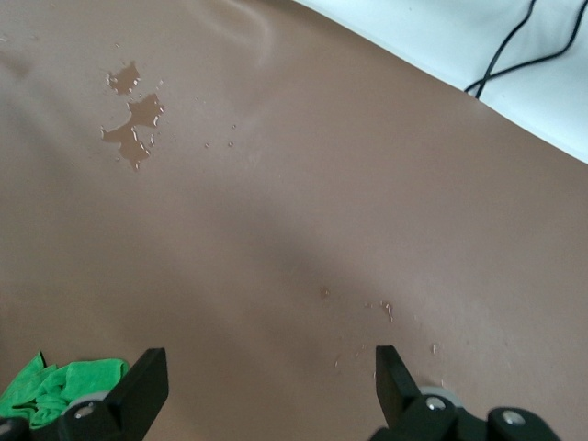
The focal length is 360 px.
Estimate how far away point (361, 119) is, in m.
0.539
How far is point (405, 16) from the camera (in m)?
0.564
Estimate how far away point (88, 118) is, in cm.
70.6
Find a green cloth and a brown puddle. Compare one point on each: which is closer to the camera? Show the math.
Green cloth: pixel (41, 390), depth ~ 56.2 cm
Brown puddle: pixel (121, 82), depth ~ 70.1 cm
Depths: 56.2 < 70.1
Closer: green cloth
